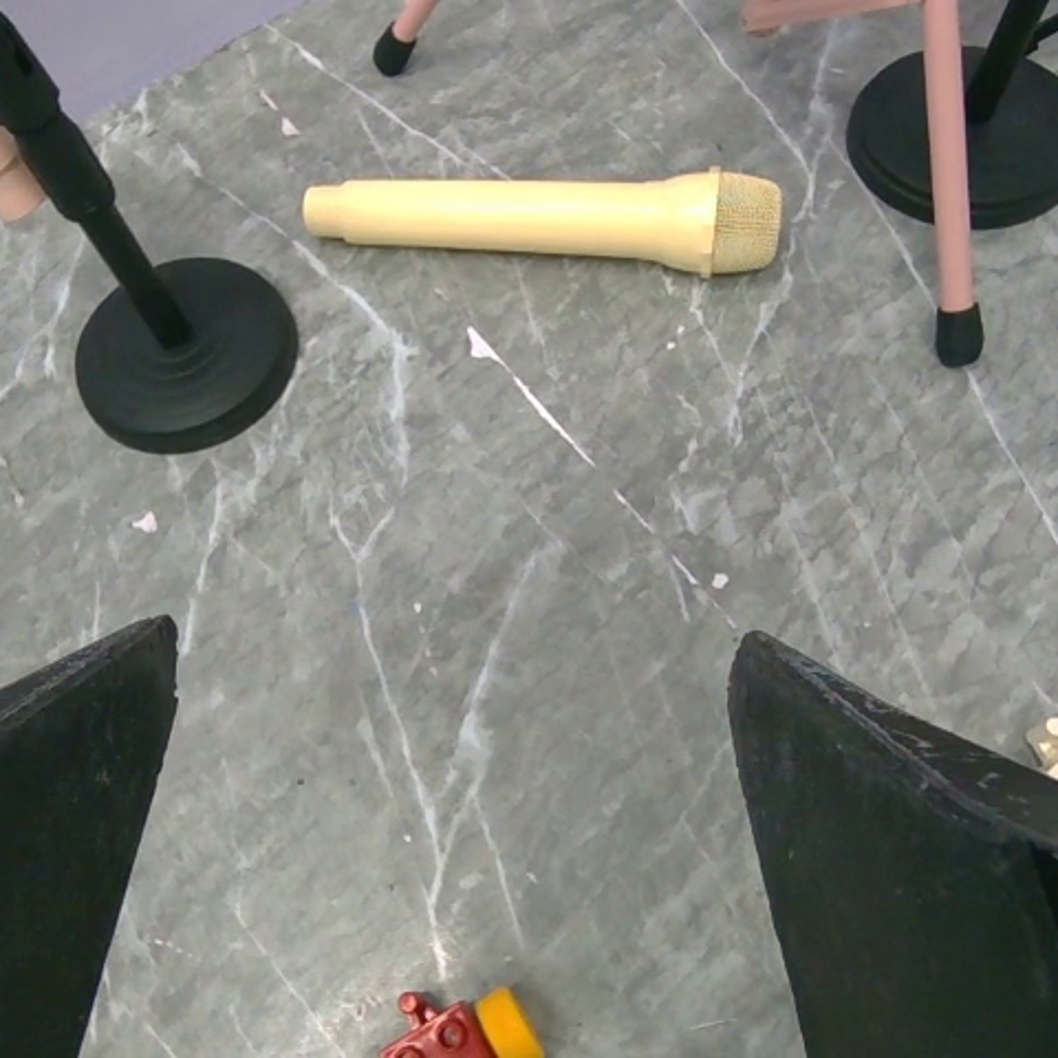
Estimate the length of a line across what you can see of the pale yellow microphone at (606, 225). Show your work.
Actual size ~ 23.1 cm
Endpoints: (316, 235), (781, 220)
Size in the image = sqrt((781 - 316)**2 + (235 - 220)**2) = 465 px
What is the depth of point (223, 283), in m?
0.48
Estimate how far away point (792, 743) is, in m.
0.12
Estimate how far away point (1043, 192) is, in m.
0.46
